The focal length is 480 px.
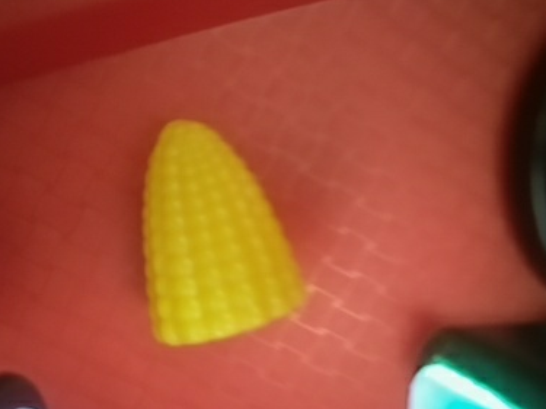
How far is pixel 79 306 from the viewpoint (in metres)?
0.106

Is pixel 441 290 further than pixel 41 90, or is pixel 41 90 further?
pixel 441 290

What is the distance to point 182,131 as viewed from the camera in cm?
9.4

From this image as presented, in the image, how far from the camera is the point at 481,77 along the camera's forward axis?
0.120 meters

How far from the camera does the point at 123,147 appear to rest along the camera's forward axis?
105 mm

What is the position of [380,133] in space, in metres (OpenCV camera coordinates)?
(0.026, -0.017, 0.117)

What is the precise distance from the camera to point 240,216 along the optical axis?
8.8 cm

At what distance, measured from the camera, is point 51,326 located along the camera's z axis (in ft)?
0.344

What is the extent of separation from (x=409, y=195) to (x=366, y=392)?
51 mm

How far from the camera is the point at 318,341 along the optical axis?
118mm

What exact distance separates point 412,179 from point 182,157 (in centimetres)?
5.8

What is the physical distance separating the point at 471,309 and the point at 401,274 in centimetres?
2.2

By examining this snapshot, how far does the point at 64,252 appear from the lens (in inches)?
4.10

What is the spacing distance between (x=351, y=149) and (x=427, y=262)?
3.5 centimetres

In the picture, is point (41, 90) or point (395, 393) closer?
point (41, 90)

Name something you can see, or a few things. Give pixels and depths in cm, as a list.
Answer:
- corn (214,240): 8.5 cm

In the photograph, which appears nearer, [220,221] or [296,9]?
[220,221]

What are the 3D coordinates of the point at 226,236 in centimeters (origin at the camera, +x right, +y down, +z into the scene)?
(-0.8, 0.6, 8.6)
